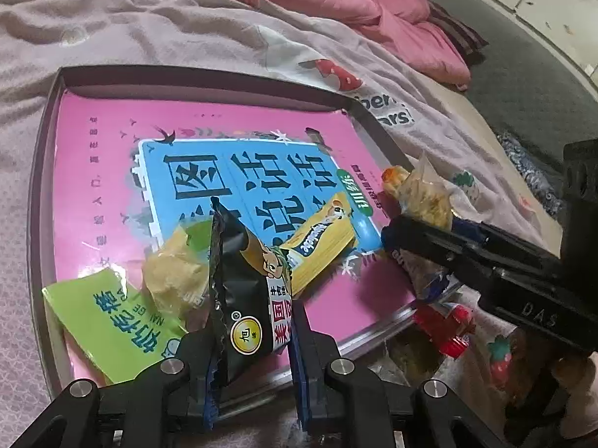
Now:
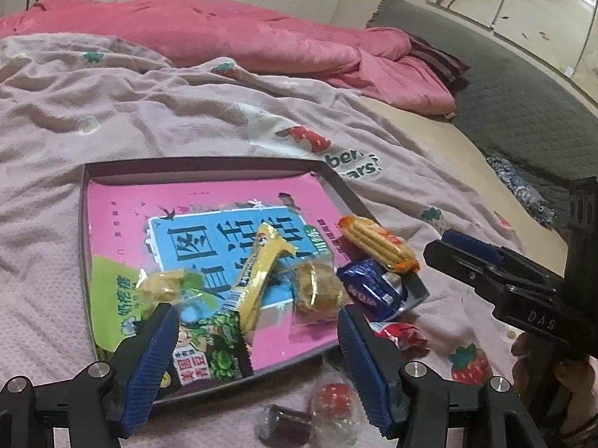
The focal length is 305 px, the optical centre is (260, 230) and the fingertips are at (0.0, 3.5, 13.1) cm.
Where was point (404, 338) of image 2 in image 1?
[466, 321]
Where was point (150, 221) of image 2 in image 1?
[141, 144]
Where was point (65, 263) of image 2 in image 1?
[17, 199]
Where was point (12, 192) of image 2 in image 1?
out of view
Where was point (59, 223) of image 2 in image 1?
[16, 144]
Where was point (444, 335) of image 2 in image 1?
[487, 322]
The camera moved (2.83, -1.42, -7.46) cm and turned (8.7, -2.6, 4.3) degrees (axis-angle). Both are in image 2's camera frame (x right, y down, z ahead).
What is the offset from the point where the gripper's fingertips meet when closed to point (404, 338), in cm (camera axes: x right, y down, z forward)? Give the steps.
Match in image 1: (466, 321)
Lens distortion: too large to triangulate
Depth by eye ≈ 21.3 cm
Right of the camera ≈ 11.5 cm
Down from the camera ≈ 8.6 cm
Offset = (right, down, depth) - fingertips = (11.5, 8.6, 21.3) - (0.0, 3.5, 13.1) = (11.5, 5.1, 8.2) cm
Is that point where the fingertips would close? no
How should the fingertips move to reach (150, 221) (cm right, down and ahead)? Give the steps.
Match in image 1: (141, 144)
Lens distortion: too large to triangulate
Depth by eye ≈ 27.2 cm
Right of the camera ≈ -10.2 cm
Down from the camera ≈ -0.8 cm
Offset = (right, down, depth) - fingertips = (-10.2, -0.8, 27.2) - (0.0, 3.5, 13.1) = (-10.2, -4.3, 14.1) cm
Is that point where the fingertips would close? no
